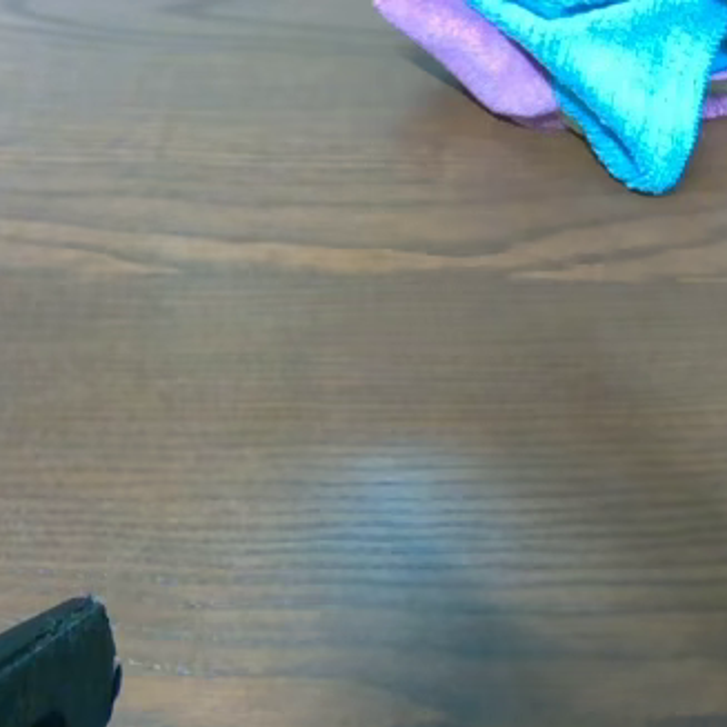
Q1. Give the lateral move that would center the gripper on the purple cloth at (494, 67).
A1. right 1.7 cm

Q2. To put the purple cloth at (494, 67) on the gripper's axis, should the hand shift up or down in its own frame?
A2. up

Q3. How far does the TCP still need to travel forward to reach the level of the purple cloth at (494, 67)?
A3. 32.8 cm

